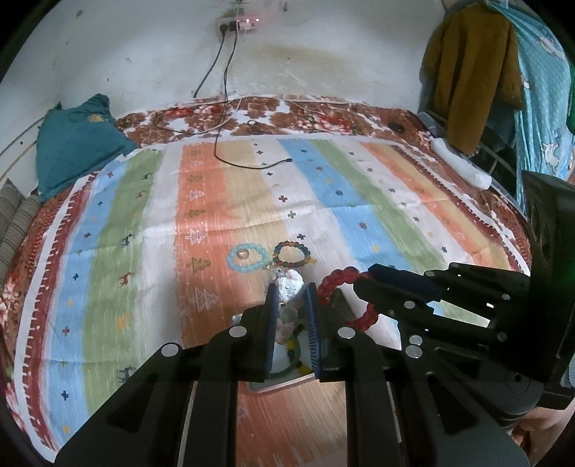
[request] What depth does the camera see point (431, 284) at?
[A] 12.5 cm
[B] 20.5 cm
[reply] A
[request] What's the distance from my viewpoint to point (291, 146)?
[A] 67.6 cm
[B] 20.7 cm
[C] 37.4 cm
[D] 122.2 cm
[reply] A
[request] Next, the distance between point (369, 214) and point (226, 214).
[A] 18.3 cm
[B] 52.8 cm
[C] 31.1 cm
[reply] C
